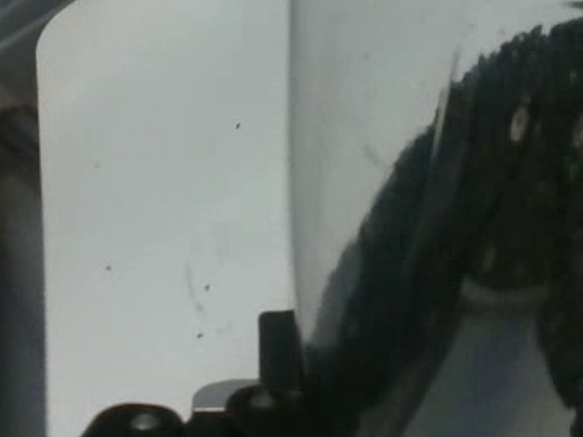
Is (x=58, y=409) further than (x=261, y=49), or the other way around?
(x=261, y=49)

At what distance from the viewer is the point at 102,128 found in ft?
2.162

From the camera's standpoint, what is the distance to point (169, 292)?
553 mm

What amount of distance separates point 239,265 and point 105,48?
9.66 inches

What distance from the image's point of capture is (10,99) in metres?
0.969

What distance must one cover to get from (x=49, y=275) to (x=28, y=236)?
16.68 inches

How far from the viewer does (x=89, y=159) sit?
650 millimetres

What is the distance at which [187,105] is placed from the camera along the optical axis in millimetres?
625

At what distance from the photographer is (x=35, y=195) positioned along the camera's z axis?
42.02 inches

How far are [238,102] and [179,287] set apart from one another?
0.406 feet

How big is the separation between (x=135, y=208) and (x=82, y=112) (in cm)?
11.3

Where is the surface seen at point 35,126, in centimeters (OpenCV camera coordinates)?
(-27.0, -9.7, 103.7)

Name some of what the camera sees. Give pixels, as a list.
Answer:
- jar (513, 197)

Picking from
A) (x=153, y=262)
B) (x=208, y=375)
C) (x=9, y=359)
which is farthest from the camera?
(x=9, y=359)

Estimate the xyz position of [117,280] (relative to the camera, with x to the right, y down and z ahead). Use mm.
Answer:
(-102, 37, 581)

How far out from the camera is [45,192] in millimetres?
656

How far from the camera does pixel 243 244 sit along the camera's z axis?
0.543 m

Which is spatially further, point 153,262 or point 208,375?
point 153,262
